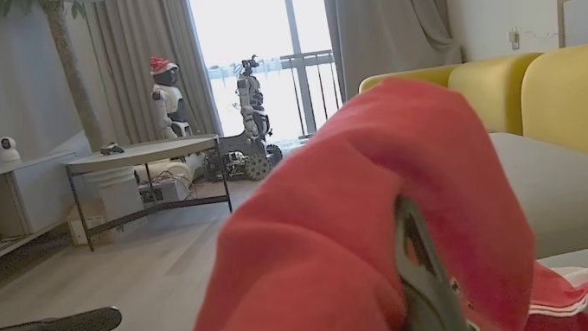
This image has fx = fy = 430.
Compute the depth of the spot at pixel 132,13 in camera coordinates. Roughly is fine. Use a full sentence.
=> Seen from the camera, the spot at pixel 132,13 lies at a depth of 3.8 meters.
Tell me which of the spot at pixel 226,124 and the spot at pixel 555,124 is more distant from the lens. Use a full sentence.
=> From the camera's viewpoint, the farther of the spot at pixel 226,124 and the spot at pixel 555,124 is the spot at pixel 226,124.
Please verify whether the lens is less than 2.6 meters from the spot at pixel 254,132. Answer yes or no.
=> No
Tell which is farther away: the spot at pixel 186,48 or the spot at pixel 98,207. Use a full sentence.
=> For the spot at pixel 186,48 versus the spot at pixel 98,207, the deeper object is the spot at pixel 186,48.
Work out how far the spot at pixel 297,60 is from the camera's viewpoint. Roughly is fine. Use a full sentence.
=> The depth of the spot at pixel 297,60 is 4.0 meters.
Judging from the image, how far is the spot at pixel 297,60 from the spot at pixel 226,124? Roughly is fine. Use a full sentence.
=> A string stretched from the spot at pixel 297,60 to the spot at pixel 226,124 would measure 0.9 meters.
